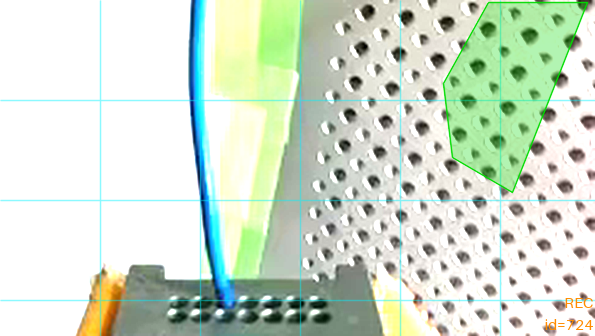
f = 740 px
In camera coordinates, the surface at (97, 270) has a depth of 53.6 cm.
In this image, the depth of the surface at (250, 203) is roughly 46.7 cm.
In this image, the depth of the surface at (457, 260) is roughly 45.6 cm.
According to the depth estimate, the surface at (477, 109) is 40.4 cm from the camera.
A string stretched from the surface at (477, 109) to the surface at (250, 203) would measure 14.9 cm.
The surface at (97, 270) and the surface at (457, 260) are 25.7 cm apart.
